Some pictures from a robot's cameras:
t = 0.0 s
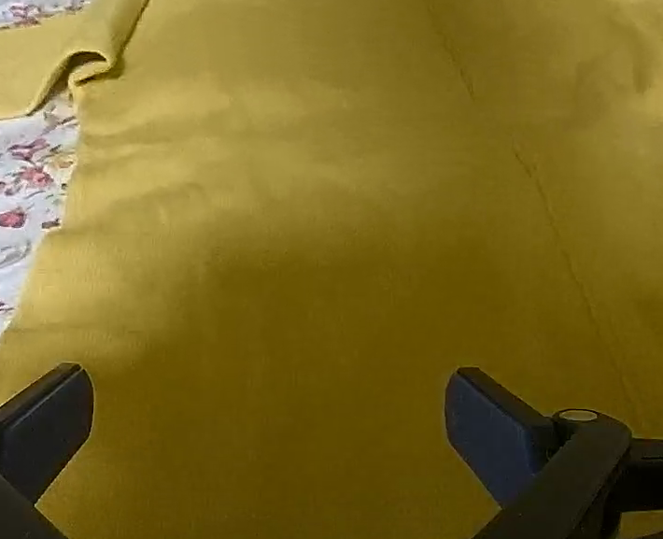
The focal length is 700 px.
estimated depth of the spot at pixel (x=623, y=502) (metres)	0.092
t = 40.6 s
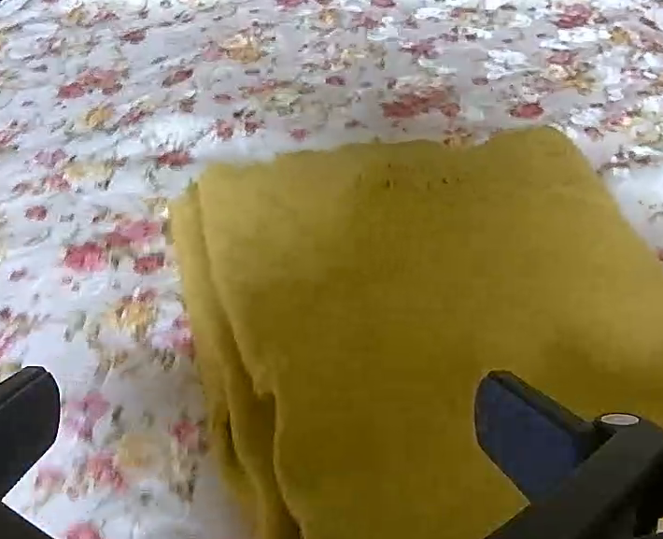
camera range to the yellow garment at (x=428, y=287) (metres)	0.279
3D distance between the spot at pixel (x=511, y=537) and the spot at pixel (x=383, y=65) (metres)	0.453
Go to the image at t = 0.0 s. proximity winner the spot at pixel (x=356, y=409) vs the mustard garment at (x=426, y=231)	spot at pixel (x=356, y=409)
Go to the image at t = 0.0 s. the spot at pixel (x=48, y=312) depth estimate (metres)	0.232
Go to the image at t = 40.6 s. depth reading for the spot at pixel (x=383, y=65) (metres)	0.489
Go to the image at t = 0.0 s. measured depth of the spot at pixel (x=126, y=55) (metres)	0.385
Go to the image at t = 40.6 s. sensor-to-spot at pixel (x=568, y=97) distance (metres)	0.454
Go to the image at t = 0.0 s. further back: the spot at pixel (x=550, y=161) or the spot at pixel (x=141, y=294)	spot at pixel (x=550, y=161)
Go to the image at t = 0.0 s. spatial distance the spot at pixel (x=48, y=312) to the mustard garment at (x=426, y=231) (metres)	0.143
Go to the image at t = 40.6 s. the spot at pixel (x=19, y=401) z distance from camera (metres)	0.116
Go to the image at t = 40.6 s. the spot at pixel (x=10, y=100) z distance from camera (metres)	0.473
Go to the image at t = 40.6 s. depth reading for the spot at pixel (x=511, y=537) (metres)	0.071
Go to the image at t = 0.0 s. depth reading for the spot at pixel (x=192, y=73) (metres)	0.361
